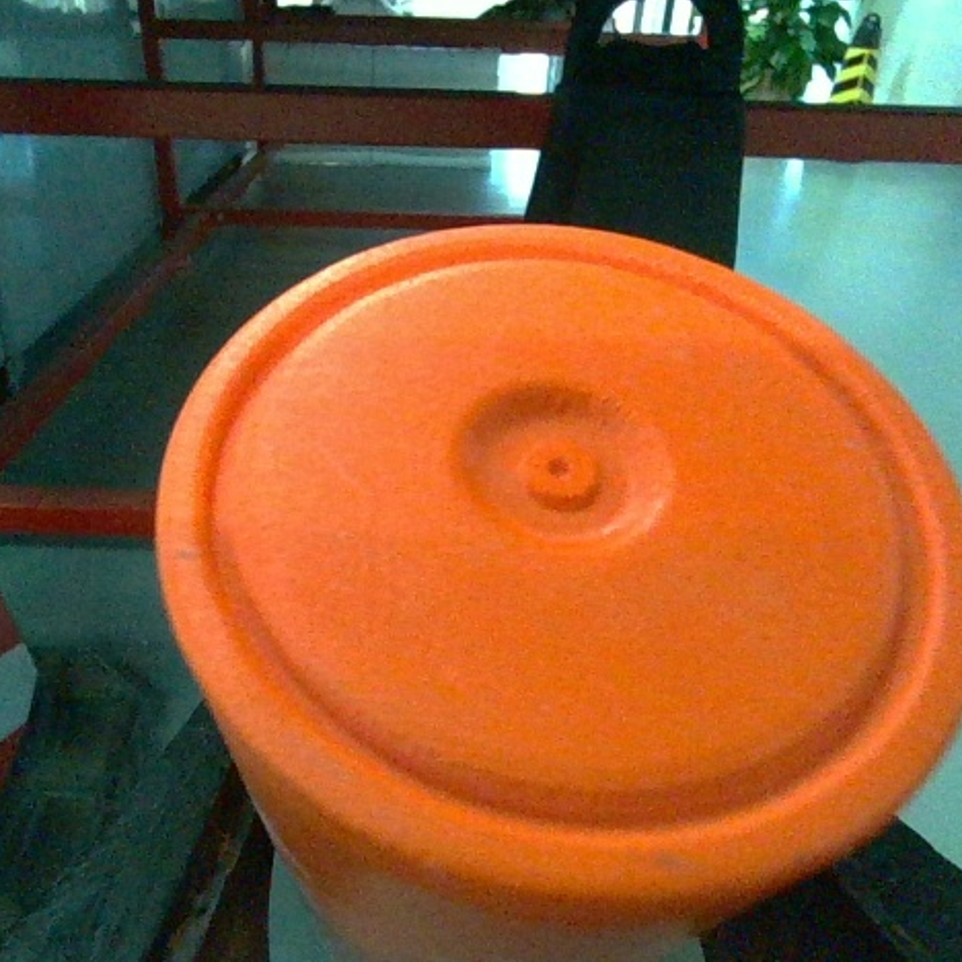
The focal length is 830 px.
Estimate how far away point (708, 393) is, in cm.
6.1
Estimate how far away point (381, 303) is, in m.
0.063
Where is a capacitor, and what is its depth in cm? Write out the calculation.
Pixel: (562, 572)
Edges: (403, 239), (737, 907)
Size in pixels = √((737 - 403)² + (907 - 239)²) = 747 px
Real size ≈ 5.6 cm
Distance = focal length × real size / size in pixels = 830 × 5.6 / 747 = 6.2 cm
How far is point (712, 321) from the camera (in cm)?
6.3
